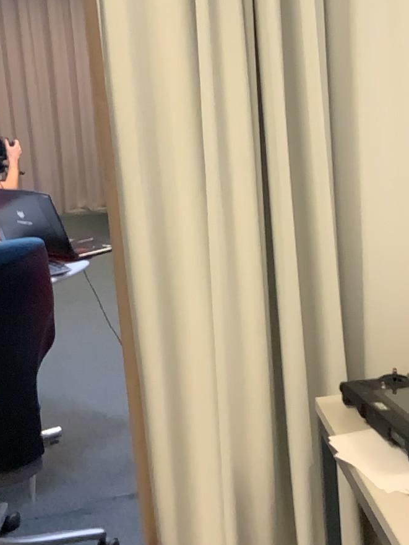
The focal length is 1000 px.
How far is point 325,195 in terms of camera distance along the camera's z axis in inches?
83.4

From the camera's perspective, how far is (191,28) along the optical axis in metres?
1.98

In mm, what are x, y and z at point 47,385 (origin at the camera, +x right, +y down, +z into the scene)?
(-662, 475, 4321)

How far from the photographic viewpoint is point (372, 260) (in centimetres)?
215

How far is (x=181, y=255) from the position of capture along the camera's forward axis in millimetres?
2108

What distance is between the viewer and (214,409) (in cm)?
218

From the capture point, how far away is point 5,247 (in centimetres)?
253

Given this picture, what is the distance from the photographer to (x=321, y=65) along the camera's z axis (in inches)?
81.0

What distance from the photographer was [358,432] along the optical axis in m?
1.80

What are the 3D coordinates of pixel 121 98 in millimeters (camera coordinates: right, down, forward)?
(-169, -355, 2019)

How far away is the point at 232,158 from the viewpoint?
2.04 m
